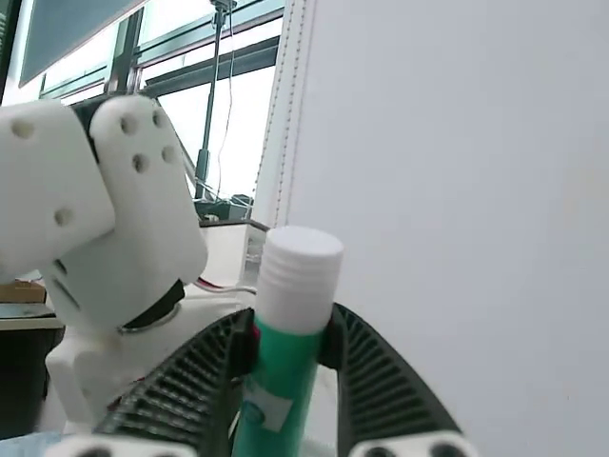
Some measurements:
farther target (the spot at pixel (565, 374), the spot at pixel (427, 306))	The spot at pixel (427, 306).
camera-nearest of the spot at pixel (277, 285) and the spot at pixel (443, 119)	The spot at pixel (277, 285).
farther target (the spot at pixel (438, 367), the spot at pixel (22, 306))	The spot at pixel (22, 306).
the spot at pixel (482, 42) depth value	0.462 m.
true distance the spot at pixel (482, 42) to the spot at pixel (22, 306)	1.229 m.
the spot at pixel (277, 285) distance from the spot at pixel (443, 119)	0.418 m.
